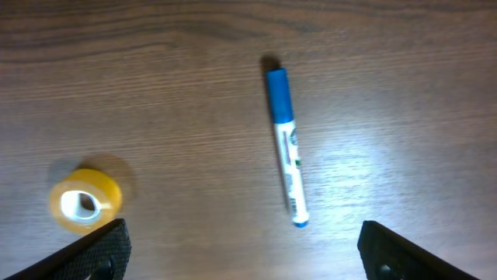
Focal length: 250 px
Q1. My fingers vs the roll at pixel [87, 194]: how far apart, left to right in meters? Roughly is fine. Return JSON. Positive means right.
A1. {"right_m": -0.14}

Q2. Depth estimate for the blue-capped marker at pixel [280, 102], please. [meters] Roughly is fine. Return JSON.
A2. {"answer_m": 0.18}

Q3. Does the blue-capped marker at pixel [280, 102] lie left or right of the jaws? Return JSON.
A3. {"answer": "right"}

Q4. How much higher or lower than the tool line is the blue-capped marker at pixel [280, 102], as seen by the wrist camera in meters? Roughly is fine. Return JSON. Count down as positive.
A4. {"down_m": -0.02}

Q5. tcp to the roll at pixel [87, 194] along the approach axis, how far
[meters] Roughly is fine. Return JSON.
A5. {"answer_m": 0.11}

